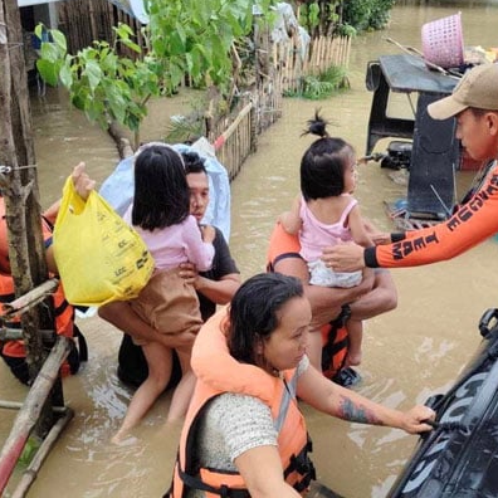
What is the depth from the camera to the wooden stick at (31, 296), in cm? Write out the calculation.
Edges: (3, 315), (60, 283)
Actual span parallel to the image plane ≈ 28.2 cm
Apparent span = √((60 − 3)² + (315 − 283)²) = 65 px
Focal length ≈ 690 px
Distance from the camera = focal length × actual span / apparent span = 690 × 28.2 / 65 = 299.4 cm
